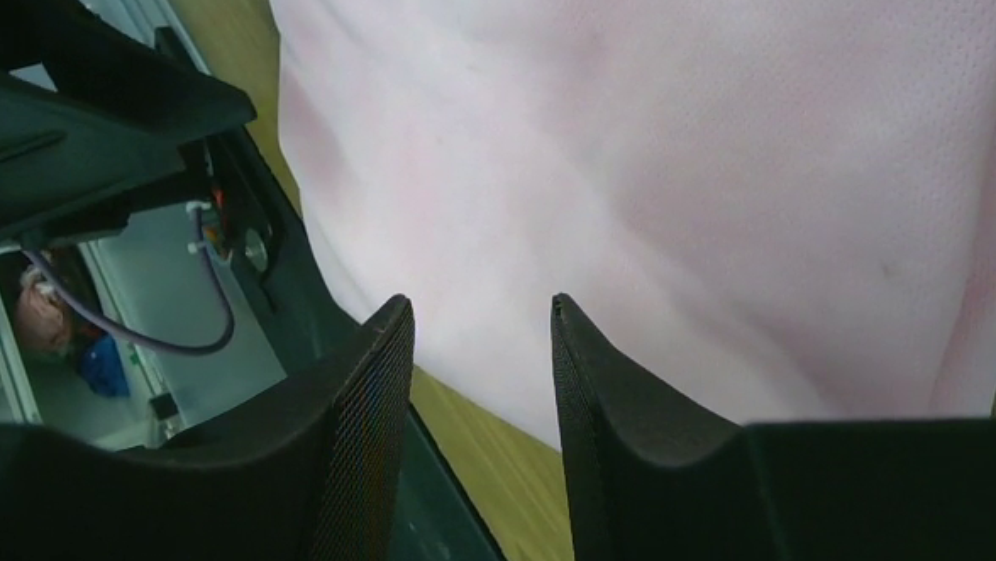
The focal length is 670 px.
gap between jaw tips and the pink cloth seen at (695, 72) (metres)? -> 0.071 meters
